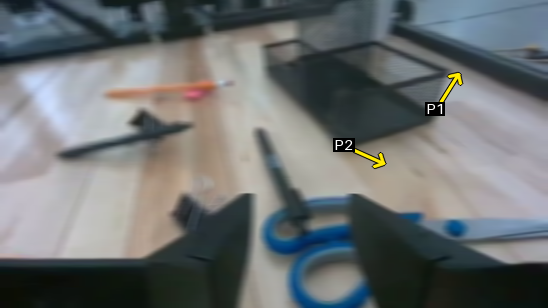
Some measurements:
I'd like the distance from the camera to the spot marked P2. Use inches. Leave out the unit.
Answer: 9.0
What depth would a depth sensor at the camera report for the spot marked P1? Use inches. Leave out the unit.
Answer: 13.6
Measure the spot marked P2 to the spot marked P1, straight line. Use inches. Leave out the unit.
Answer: 8.4
